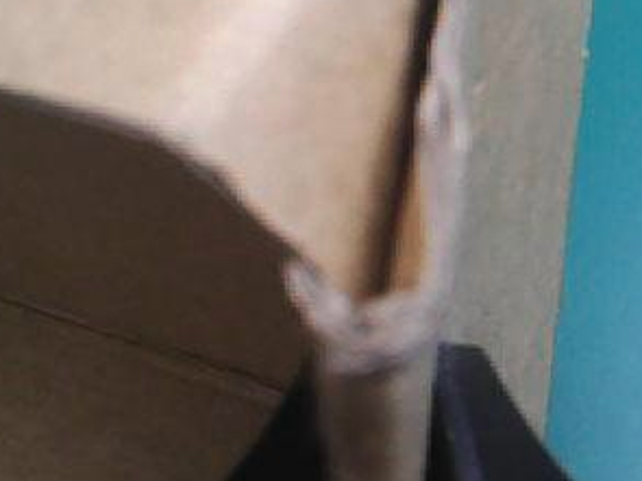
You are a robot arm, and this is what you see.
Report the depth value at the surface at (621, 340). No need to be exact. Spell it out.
Twenty-five centimetres.
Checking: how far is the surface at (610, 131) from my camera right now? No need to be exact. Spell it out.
Twenty-eight centimetres.
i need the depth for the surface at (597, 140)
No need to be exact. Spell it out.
Twenty-eight centimetres.
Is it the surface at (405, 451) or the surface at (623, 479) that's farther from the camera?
The surface at (623, 479).
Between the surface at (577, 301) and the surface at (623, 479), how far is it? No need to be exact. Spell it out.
Four centimetres.
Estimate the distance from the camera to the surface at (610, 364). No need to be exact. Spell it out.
Twenty-five centimetres.
